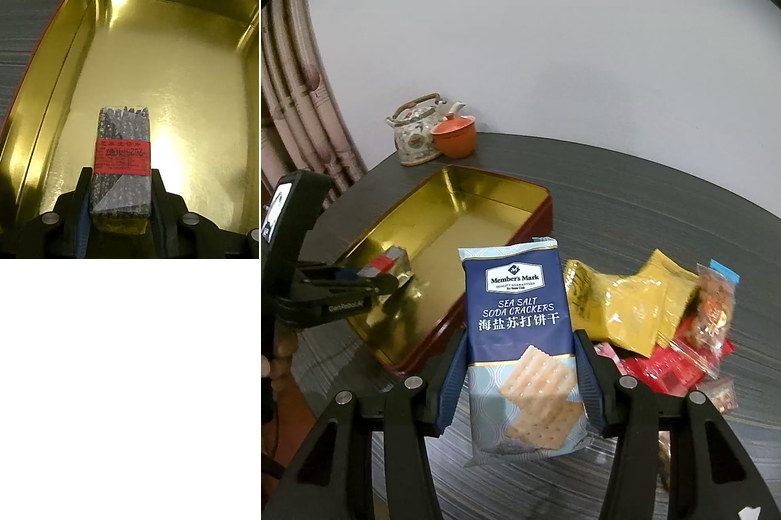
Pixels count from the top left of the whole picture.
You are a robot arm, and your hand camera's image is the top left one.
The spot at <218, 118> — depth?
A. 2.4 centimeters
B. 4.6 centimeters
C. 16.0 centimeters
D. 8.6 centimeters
C. 16.0 centimeters
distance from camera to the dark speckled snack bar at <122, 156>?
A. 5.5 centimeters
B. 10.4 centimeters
B. 10.4 centimeters
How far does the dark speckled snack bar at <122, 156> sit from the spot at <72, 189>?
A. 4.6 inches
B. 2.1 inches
B. 2.1 inches
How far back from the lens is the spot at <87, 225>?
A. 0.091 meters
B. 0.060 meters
A. 0.091 meters
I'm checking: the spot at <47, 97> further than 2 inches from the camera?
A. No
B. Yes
B. Yes
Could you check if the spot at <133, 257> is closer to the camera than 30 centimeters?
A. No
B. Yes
B. Yes
